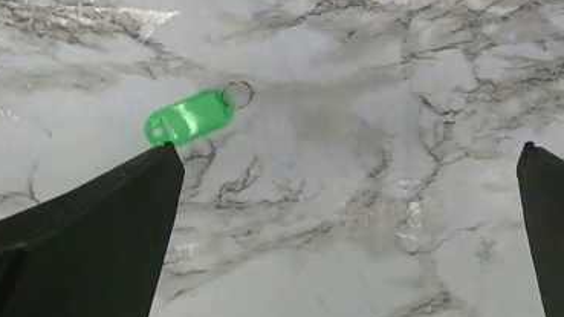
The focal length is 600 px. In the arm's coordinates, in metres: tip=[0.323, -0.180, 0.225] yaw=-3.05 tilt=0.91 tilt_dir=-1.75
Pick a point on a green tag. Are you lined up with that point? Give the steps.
Green tag: pixel (178, 124)
Spot straight below the gripper: (250, 116)
Error right in the image ≈ -0.039 m
Error up in the image ≈ -0.003 m
Image right, in the arm's axes = (cos(yaw), sin(yaw)) = (cos(-3.05), sin(-3.05)) = (-0.996, -0.091)
Image up, in the arm's axes = (-sin(yaw), cos(yaw)) = (0.091, -0.996)
Move = error right × image right + error up × image up = -0.039 × (-0.996, -0.091) + (-0.003) × (0.091, -0.996) = (0.039, 0.007) m
Goal = tip + move = (0.323, -0.180) + (0.039, 0.007) = (0.362, -0.173) m
Distance to move = √(0.039² + 0.007²) = 0.040 m
Lined up (within 0.02 m)? 0.040 ≥ 0.02, so no
